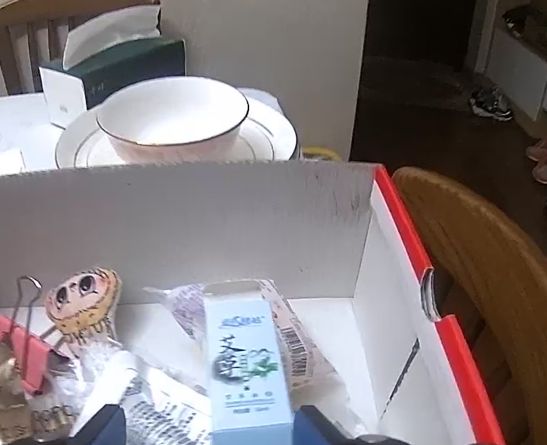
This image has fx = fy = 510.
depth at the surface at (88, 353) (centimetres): 26.0
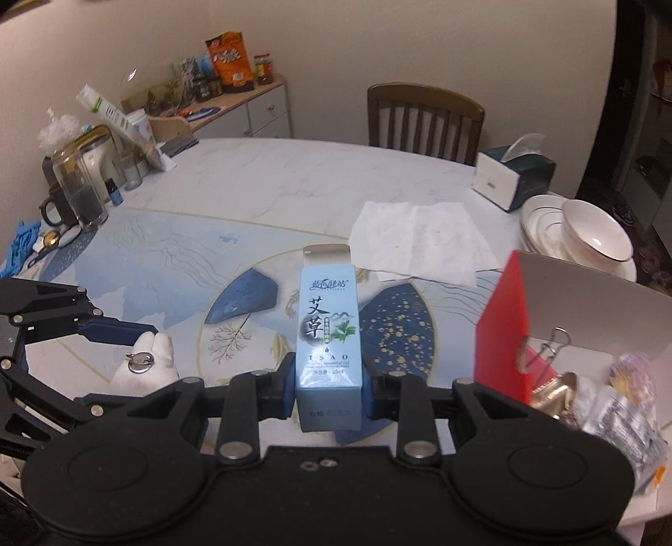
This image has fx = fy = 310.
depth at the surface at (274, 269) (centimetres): 38.1
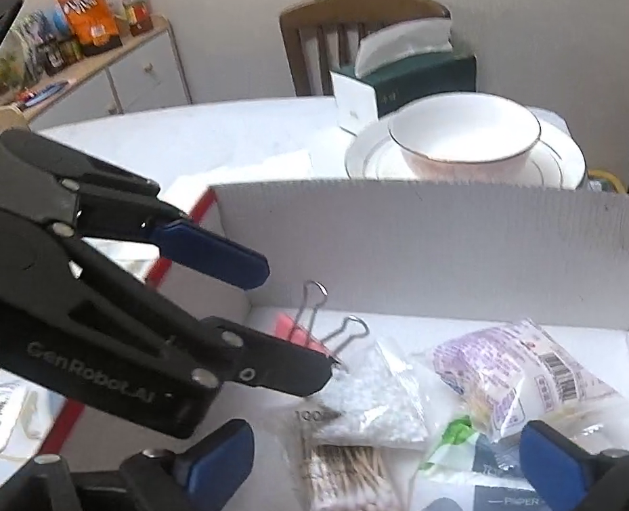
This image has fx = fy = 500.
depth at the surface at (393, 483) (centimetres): 23.9
